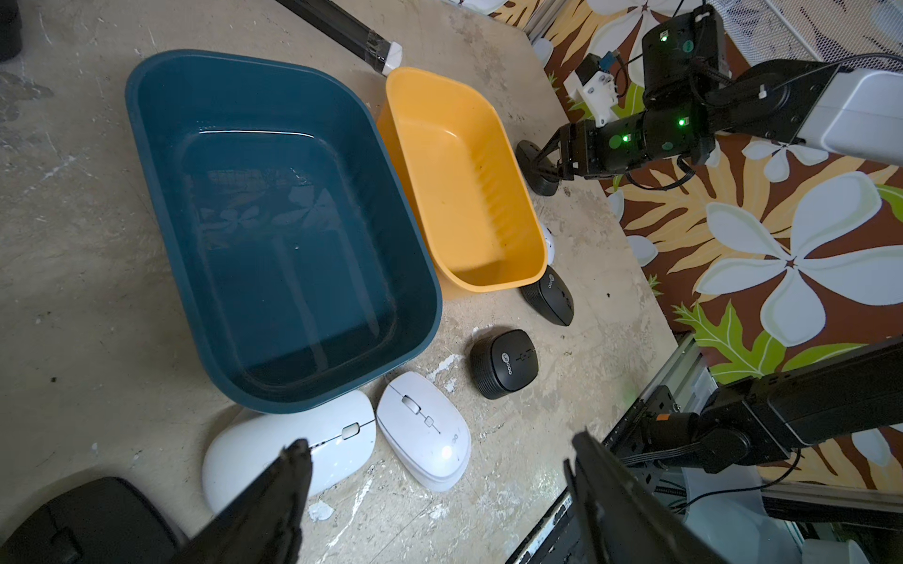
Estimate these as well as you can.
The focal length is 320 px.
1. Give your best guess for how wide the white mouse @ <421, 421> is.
2.3 in
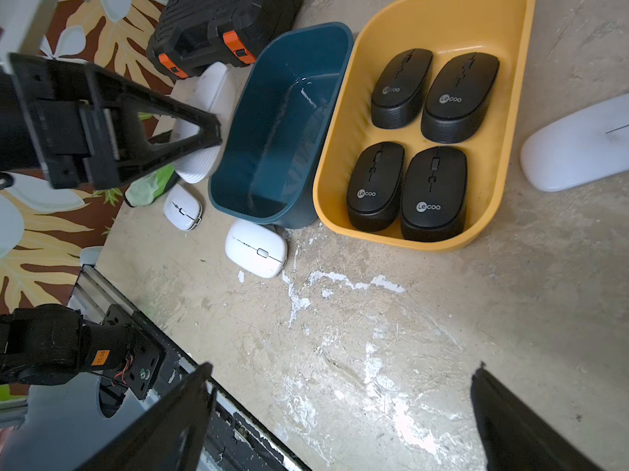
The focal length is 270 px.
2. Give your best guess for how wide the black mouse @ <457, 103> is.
2.3 in
